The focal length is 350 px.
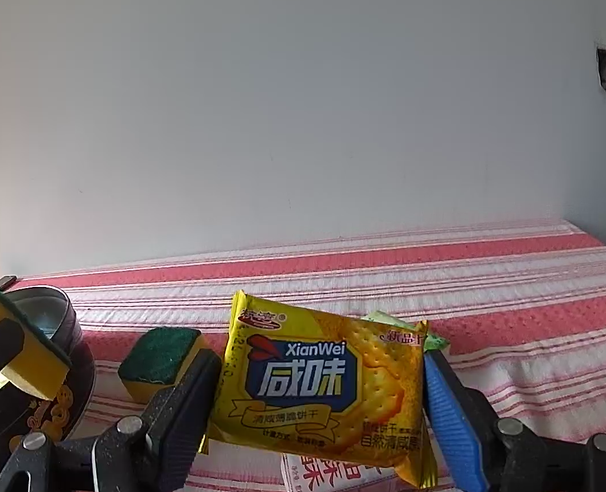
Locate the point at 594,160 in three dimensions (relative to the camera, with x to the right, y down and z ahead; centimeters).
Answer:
(42.2, -13.3, 37.8)

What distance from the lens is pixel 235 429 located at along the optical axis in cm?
9.1

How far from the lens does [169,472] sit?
64 millimetres

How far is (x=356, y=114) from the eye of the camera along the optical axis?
1.279 feet

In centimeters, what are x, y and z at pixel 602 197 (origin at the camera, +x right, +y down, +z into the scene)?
(45.9, -8.2, 39.8)

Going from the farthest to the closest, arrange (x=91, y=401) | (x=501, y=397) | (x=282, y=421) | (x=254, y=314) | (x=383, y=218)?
1. (x=383, y=218)
2. (x=91, y=401)
3. (x=501, y=397)
4. (x=254, y=314)
5. (x=282, y=421)

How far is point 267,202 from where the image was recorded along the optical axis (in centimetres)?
44.0

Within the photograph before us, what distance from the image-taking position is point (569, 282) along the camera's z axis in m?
0.267

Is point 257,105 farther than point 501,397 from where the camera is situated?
Yes

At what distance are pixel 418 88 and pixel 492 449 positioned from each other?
39.6 cm

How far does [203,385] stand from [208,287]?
29.9 centimetres

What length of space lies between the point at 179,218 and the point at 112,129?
0.505ft

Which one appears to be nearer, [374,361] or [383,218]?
[374,361]

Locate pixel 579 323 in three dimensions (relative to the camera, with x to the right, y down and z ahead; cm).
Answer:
(21.6, 5.8, 21.1)

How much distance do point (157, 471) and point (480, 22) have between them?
47.7 cm

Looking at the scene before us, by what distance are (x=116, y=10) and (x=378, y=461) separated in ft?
1.671

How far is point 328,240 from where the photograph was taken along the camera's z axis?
0.458 m

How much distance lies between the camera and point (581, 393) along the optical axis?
0.500 ft

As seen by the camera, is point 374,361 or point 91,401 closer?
point 374,361

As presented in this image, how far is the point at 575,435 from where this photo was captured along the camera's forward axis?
0.129m

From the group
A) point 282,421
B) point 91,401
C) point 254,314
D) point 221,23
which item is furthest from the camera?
point 221,23

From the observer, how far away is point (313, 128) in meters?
0.400

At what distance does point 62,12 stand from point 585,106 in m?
0.732
